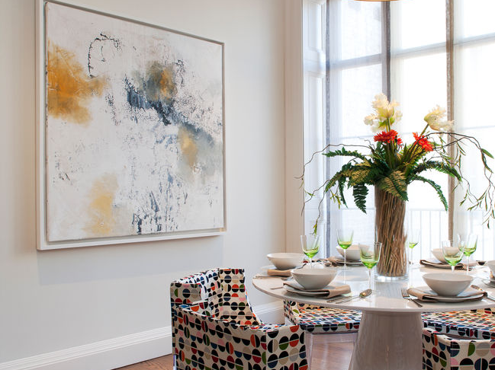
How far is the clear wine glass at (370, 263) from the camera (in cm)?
207.8
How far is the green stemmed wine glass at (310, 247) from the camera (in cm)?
240.8
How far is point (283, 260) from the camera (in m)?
2.482
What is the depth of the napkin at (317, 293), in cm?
197.3
